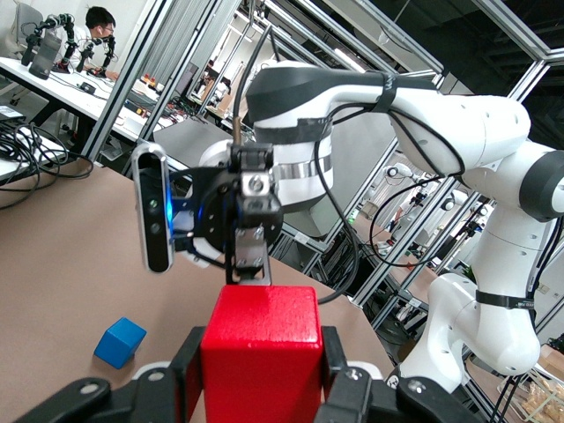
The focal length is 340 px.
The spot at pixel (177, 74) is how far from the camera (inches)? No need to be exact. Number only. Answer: 64
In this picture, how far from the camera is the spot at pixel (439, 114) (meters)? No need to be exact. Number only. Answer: 0.44
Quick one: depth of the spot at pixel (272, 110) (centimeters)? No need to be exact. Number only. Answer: 37
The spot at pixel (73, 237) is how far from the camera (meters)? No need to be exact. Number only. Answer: 0.75
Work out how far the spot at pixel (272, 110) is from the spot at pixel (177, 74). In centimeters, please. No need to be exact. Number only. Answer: 146
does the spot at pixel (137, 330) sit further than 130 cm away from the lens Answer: no
